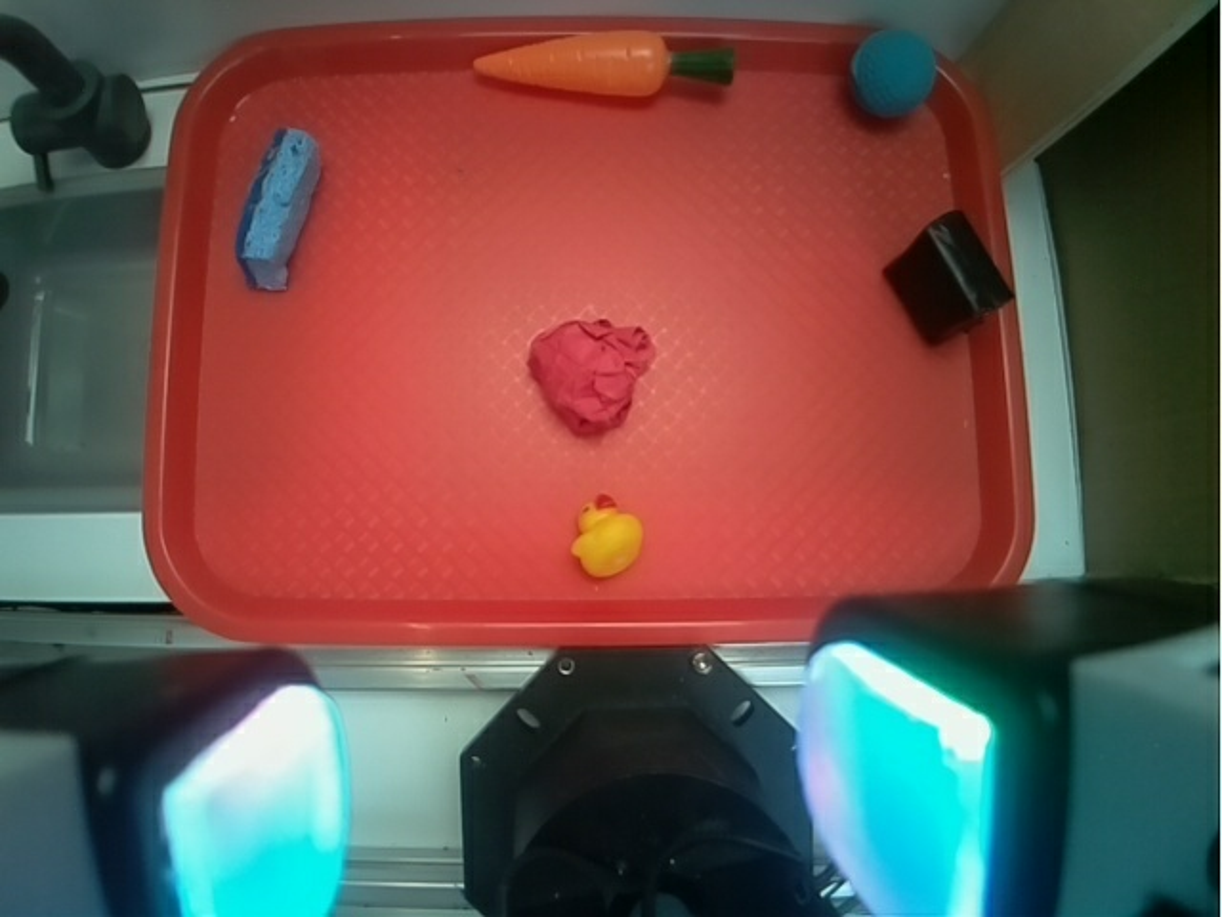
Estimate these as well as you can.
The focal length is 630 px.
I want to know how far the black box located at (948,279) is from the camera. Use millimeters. The range from the camera to the black box located at (948,279) is 267 mm.
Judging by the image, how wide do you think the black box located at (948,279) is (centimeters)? A grasp on the black box located at (948,279) requires a jaw opening of about 4.6 cm.
